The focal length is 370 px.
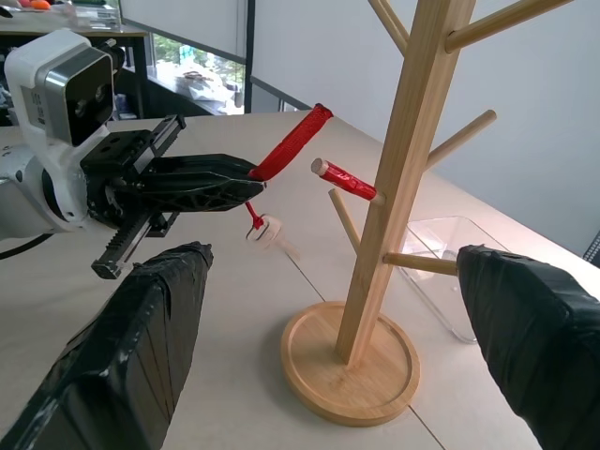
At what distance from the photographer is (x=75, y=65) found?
18.0cm

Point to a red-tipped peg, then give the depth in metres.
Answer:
(341, 178), 0.217 metres

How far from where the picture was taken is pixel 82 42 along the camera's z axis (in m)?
0.188

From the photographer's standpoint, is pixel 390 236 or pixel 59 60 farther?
pixel 390 236

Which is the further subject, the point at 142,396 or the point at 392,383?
the point at 392,383

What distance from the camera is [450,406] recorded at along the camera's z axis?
1.043ft

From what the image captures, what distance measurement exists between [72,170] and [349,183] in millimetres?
159

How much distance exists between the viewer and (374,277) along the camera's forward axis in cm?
27.3

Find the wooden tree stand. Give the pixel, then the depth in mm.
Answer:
(399, 178), 232 mm

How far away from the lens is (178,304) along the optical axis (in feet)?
0.256

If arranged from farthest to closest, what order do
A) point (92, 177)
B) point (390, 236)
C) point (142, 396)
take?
1. point (390, 236)
2. point (92, 177)
3. point (142, 396)

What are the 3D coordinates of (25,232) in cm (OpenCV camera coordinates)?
(-18.4, 0.6, 25.0)

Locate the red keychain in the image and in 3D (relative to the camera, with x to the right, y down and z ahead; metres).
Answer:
(292, 146), at (-0.001, -0.040, 0.188)

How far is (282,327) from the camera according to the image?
37.3 cm

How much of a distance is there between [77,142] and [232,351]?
0.738 ft

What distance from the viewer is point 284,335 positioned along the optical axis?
349mm

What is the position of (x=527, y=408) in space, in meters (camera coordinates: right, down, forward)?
(0.045, 0.036, 0.071)

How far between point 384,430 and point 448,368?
0.097 meters

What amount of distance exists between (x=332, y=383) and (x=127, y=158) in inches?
9.41

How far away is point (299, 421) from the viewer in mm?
295
